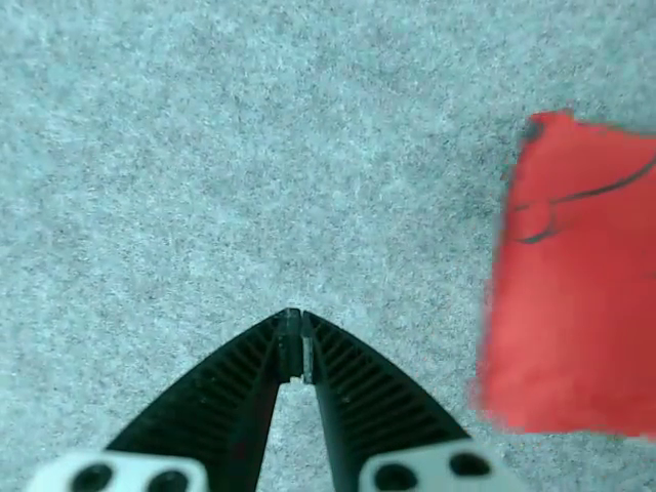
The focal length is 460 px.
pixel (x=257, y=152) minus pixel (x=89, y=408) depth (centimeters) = -3.5
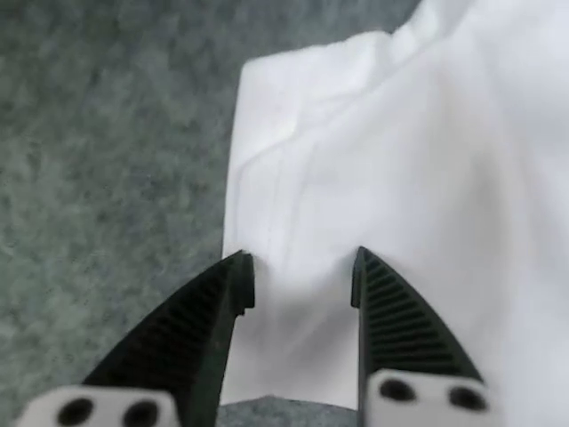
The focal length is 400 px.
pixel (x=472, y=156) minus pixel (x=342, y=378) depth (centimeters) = -3.9
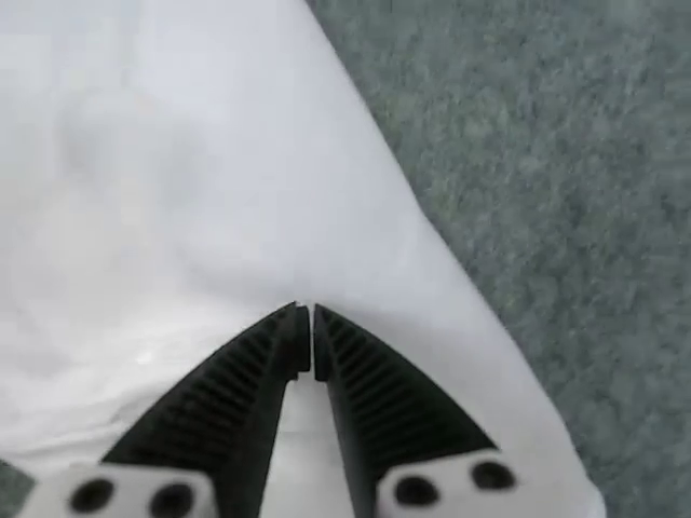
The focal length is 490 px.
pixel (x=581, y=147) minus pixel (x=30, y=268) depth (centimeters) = 2.3
